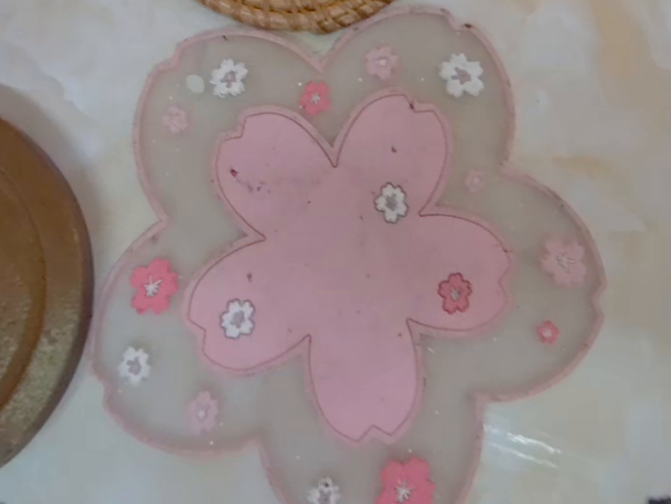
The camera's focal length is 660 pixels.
Can you estimate how wide the flower coaster seen at (360, 283) actually is?
=> Approx. 0.147m.
So how far away from us is the flower coaster seen at (360, 283) in this picture?
=> Approx. 0.200m.
